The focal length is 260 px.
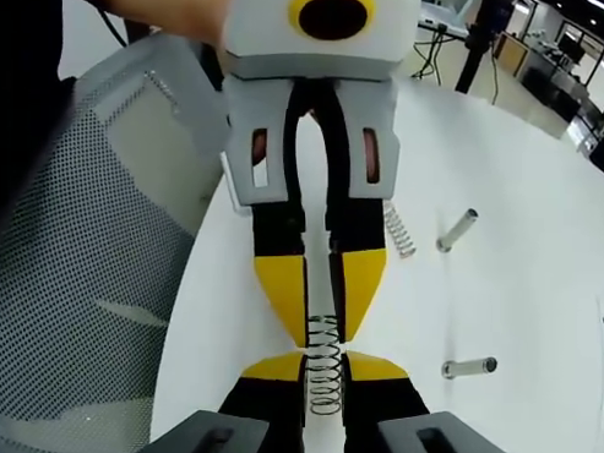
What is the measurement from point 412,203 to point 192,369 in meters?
0.261

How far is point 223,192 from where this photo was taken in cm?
25.9

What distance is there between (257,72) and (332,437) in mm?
226

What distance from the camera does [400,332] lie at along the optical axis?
7.38 inches

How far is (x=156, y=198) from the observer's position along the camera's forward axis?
227 mm

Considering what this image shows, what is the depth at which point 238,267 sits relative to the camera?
216 millimetres

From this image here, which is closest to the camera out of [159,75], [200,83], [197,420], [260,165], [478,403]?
[197,420]

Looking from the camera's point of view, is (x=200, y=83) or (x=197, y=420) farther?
(x=200, y=83)

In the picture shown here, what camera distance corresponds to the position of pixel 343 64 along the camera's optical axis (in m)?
0.088

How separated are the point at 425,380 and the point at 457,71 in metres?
3.386

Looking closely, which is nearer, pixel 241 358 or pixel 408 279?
pixel 241 358

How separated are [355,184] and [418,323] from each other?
0.148 m

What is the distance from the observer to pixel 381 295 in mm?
205

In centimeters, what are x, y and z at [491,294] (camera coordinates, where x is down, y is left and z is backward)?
(6.6, -18.9, -20.3)

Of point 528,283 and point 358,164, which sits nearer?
point 358,164

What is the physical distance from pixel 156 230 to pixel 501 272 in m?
0.361

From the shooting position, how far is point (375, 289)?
112 millimetres

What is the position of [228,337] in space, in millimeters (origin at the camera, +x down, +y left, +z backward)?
(85, 58, -184)

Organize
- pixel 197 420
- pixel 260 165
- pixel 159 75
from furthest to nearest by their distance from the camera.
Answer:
pixel 159 75 → pixel 260 165 → pixel 197 420

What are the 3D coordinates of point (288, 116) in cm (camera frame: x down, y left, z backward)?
(-4.8, 0.6, -10.7)

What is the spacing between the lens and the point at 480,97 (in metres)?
2.187

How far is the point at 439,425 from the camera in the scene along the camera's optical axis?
0.045 metres
